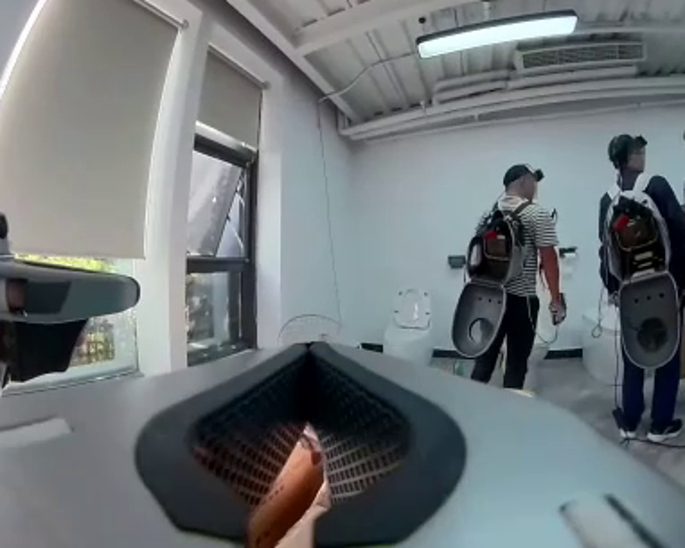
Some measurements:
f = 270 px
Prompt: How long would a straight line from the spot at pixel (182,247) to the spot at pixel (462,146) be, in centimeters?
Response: Just about 291.2 cm.

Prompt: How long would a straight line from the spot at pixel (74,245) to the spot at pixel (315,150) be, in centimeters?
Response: Just about 202.7 cm.

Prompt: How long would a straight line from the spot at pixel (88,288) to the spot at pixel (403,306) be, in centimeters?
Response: Just about 280.1 cm.

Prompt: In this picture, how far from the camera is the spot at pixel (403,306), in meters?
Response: About 2.804 m.

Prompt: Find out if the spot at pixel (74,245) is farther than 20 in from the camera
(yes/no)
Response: Yes

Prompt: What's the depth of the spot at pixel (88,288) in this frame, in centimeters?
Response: Estimated at 13.1 cm.

